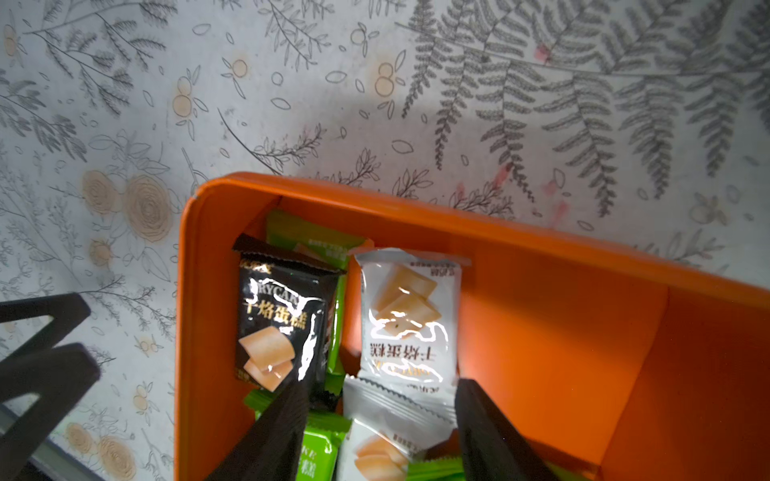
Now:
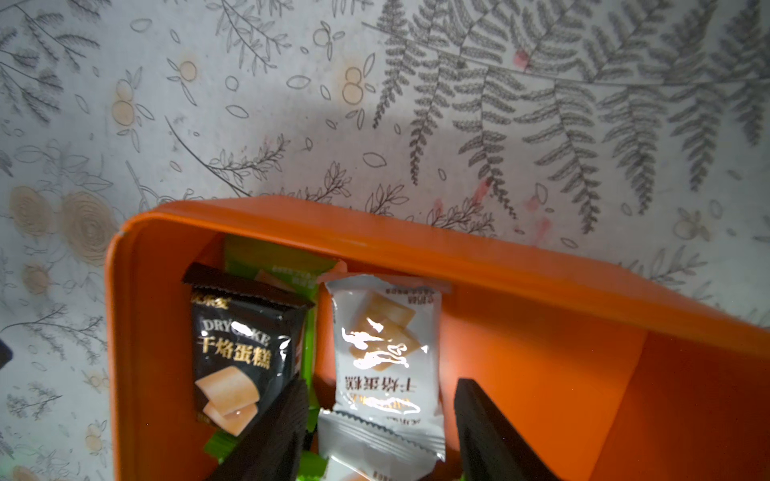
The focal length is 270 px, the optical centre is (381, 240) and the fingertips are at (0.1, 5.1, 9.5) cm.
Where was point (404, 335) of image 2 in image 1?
[426, 306]
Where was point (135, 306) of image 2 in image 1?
[197, 265]
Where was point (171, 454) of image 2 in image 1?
[215, 404]
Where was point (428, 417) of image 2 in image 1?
[446, 386]
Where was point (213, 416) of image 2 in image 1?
[252, 372]
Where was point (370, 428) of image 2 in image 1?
[391, 395]
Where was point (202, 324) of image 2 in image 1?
[248, 288]
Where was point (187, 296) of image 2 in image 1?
[236, 262]
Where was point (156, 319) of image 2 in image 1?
[211, 279]
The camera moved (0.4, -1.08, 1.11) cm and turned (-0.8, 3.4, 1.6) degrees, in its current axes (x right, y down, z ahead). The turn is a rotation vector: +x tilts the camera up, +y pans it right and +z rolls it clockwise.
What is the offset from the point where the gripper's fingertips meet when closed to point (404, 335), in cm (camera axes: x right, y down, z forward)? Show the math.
Match in image 1: (426, 306)
Lens distortion: small
With the camera's turn undone = (426, 306) rotated by (0.8, -3.4, -1.6) degrees = (411, 300)
Disparity in y = 300 - 335 = -35 px
Pixels from centre = 300 - 240 = 60 px
Depth = (focal length * move down - pixels from centre * move ahead) / disparity = (270 * (-1.08) - 60 * 1.11) / (-35) = (-291.6 - 66.6) / (-35) = -358.2 / (-35) = 10.2 cm
Right of the camera: about 0.9 cm
Down from the camera: about 3.4 cm
Offset = (right, down, depth) - fingertips = (0.9, 3.4, 10.2) - (0.1, 5.1, 9.5) = (0.8, -1.7, 0.7) cm
Is that point where the fingertips would close? maybe
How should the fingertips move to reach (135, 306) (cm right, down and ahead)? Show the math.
Match in image 1: (197, 265)
Lens distortion: small
With the camera's turn undone = (197, 265) rotated by (0.8, -3.4, -1.6) degrees = (174, 268)
Disparity in x = 174 - 135 = 39 px
Pixels from centre = 174 - 381 = -207 px
Depth = (focal length * move right - pixels from centre * move ahead) / disparity = (270 * 0.4 - (-207) * 1.11) / 39 = (108 - (-229.77)) / 39 = 337.77 / 39 = 8.7 cm
Right of the camera = (x - centre x) * depth / focal length = (135 - 381) * 8.7 / 270 = -7.9 cm
Down from the camera = (y - centre y) * depth / focal length = (306 - 240) * 8.7 / 270 = 2.1 cm
Offset = (right, down, depth) - fingertips = (-7.9, 2.1, 8.7) - (0.1, 5.1, 9.5) = (-8.0, -3.0, -0.8) cm
Is that point where the fingertips would close? no
